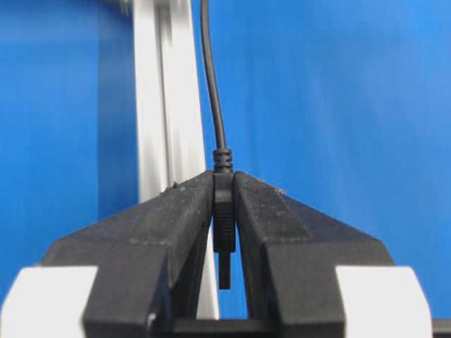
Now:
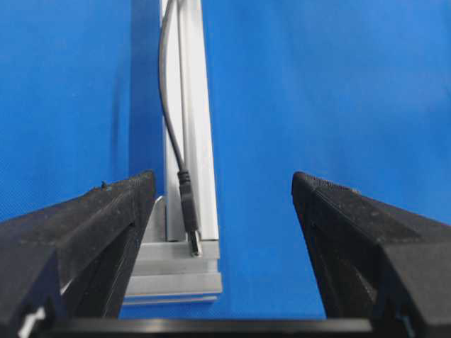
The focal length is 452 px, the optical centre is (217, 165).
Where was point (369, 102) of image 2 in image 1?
out of view
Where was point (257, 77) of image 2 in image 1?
[308, 198]
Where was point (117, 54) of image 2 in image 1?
[80, 185]
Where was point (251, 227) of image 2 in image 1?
out of view
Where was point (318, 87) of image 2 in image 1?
[409, 204]
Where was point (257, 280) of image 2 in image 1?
out of view
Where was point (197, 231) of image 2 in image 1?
out of view
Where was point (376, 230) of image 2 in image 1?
on the gripper
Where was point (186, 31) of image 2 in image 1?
[184, 157]
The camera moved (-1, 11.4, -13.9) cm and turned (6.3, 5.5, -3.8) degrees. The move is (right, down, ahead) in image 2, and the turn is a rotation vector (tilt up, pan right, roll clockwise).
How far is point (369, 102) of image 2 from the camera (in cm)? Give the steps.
Same point in image 1: out of view, so can't triangulate
Depth ~ 37.1 cm
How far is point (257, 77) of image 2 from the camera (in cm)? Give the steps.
Same point in image 1: (308, 198)
Lens distortion: small
With the camera's turn undone = (308, 198) rotated by (-6.3, -5.5, 3.8) degrees = (261, 252)
Parallax in y = 252 - 77 = 175 px
Pixels from centre = 252 - 165 = 87 px
Depth = (focal length * move down - pixels from centre * move ahead) / parallax = (452 * 11.4 - 87 * (-13.9)) / 175 = (5152.8 - (-1209.3)) / 175 = 6362.1 / 175 = 36.4 cm
